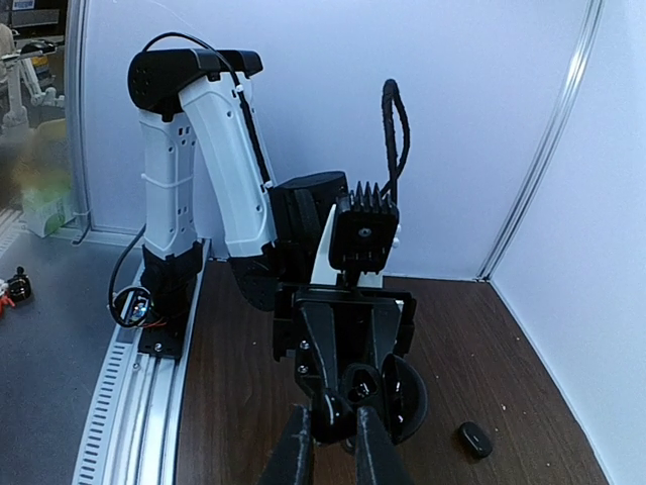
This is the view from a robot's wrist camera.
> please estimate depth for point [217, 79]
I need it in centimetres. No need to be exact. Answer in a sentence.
In camera coordinates, point [217, 79] has a depth of 28 cm.
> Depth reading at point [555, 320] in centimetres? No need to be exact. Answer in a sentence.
The camera sees point [555, 320] at a depth of 64 cm.
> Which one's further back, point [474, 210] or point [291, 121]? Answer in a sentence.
From the camera's viewpoint, the farther of point [474, 210] and point [291, 121] is point [474, 210].
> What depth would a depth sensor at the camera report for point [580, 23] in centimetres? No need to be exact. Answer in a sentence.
Point [580, 23] lies at roughly 53 cm from the camera.
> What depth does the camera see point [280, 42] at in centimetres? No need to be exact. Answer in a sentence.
The depth of point [280, 42] is 52 cm.
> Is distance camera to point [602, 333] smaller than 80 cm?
yes
